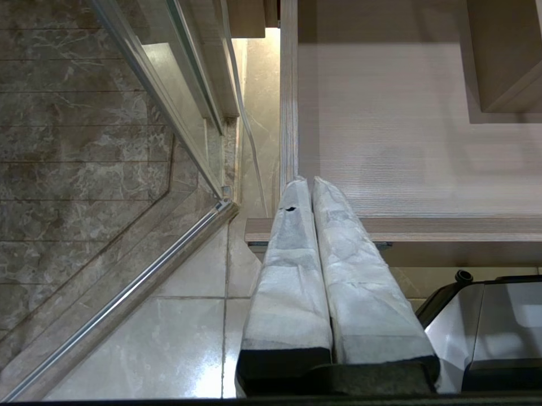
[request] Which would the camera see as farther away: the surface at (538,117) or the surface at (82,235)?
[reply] surface at (82,235)
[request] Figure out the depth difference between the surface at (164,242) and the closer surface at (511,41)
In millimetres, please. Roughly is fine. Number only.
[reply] 246
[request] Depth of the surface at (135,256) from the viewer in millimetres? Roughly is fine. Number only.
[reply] 632
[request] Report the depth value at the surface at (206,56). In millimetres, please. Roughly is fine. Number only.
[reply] 508
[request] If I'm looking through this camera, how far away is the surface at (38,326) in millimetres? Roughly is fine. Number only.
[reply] 605
